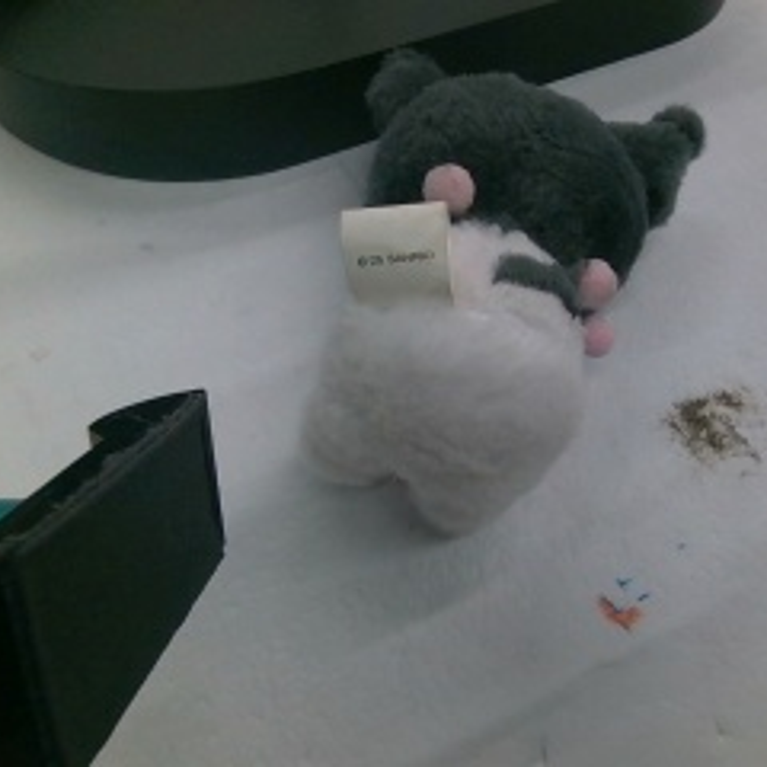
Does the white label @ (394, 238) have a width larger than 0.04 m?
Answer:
no
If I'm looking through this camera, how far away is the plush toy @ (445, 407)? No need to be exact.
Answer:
Roughly 0.11 m.
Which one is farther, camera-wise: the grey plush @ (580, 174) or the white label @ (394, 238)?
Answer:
The grey plush is the farther one.
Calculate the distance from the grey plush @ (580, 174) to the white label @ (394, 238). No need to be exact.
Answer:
My estimate is 0.05 m.
